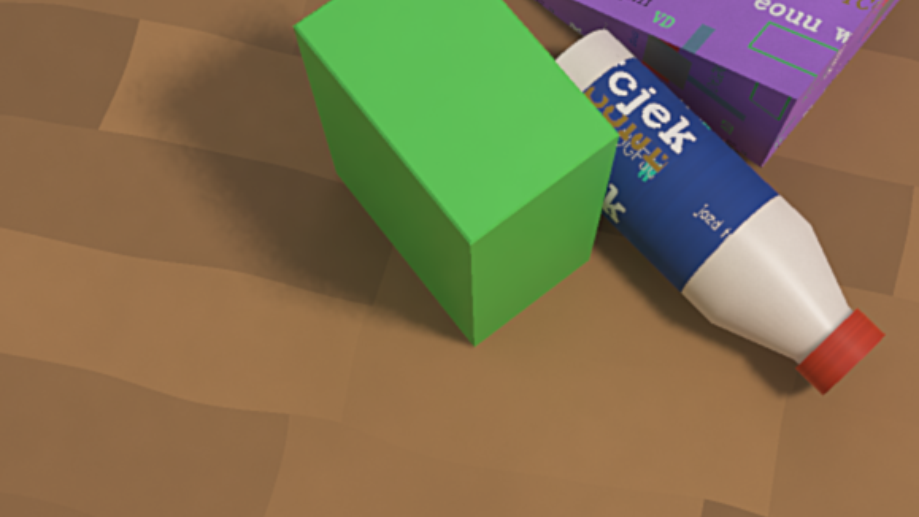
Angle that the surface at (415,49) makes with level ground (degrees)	0
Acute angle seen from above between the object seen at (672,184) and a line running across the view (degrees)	48
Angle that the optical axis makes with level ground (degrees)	74
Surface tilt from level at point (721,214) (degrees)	7
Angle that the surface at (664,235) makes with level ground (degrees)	53
